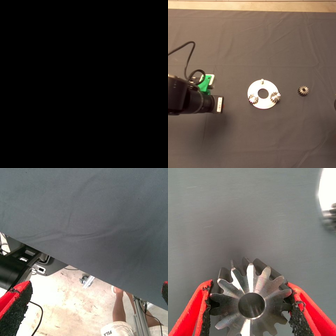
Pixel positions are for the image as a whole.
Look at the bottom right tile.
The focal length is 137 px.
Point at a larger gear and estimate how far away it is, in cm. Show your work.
Position in the image: (251, 302)
Opposite edges: (210, 296), (286, 296)
Apparent size = 286 - 210 = 76 px
Real size: about 4.4 cm
Distance from the camera = focal length * real size / apparent size = 137 * 4.4 / 76 = 7.9 cm
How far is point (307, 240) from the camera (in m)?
0.180
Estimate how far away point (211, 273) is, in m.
0.172
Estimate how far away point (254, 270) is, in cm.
7.7
